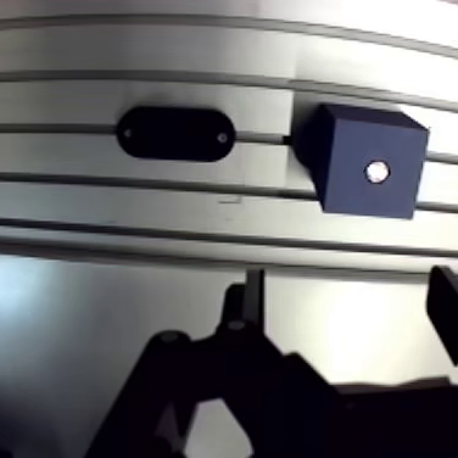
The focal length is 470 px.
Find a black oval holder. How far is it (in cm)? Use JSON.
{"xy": [162, 133], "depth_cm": 38.3}
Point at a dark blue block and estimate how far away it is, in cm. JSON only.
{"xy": [356, 139], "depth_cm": 33.7}
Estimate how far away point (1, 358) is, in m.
0.497
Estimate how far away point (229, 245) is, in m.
0.452
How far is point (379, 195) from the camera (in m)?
0.356
